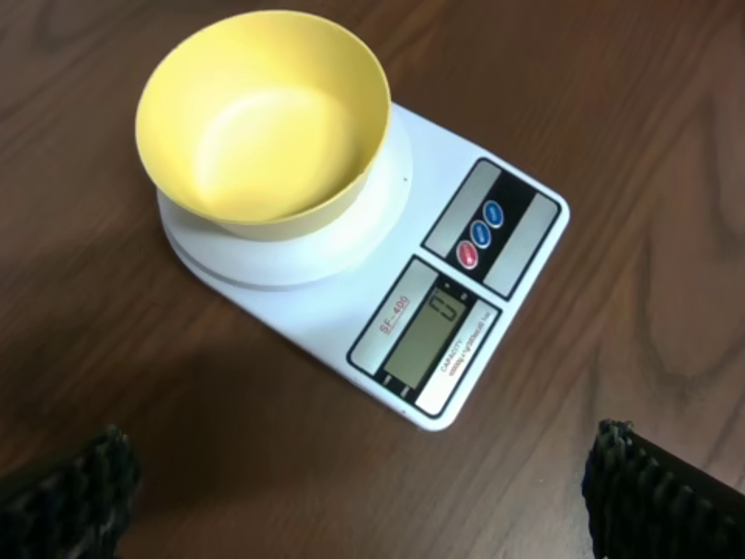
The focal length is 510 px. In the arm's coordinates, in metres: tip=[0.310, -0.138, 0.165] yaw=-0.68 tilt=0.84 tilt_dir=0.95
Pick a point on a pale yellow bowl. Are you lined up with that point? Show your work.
Pale yellow bowl: pixel (263, 107)
Spot straight below the gripper: (383, 475)
Gap right in the picture ≈ -0.065 m
Gap up in the picture ≈ 0.187 m
Picture right, in the arm's axes = (cos(yaw), sin(yaw)) = (cos(-0.68), sin(-0.68)) = (0.778, -0.629)
Picture up, in the arm's axes = (-sin(yaw), cos(yaw)) = (0.629, 0.778)
Move = gap right × picture right + gap up × picture up = -0.065 × (0.778, -0.629) + 0.187 × (0.629, 0.778) = (0.067, 0.186) m
Goal = tip + move = (0.310, -0.138) + (0.067, 0.186) = (0.377, 0.048) m
Length of the move = √(0.067² + 0.186²) = 0.198 m
Lined up (within 0.02 m)? 0.198 ≥ 0.02, so no
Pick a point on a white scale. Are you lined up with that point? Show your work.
White scale: pixel (390, 292)
Spot straight below the gripper: (383, 475)
Gap right in the picture ≈ 0.004 m
Gap up in the picture ≈ 0.088 m
Picture right, in the arm's axes = (cos(yaw), sin(yaw)) = (cos(-0.68), sin(-0.68)) = (0.778, -0.629)
Picture up, in the arm's axes = (-sin(yaw), cos(yaw)) = (0.629, 0.778)
Move = gap right × picture right + gap up × picture up = 0.004 × (0.778, -0.629) + 0.088 × (0.629, 0.778) = (0.058, 0.066) m
Goal = tip + move = (0.310, -0.138) + (0.058, 0.066) = (0.368, -0.072) m
Length of the move = √(0.058² + 0.066²) = 0.088 m
Lined up (within 0.02 m)? 0.088 ≥ 0.02, so no
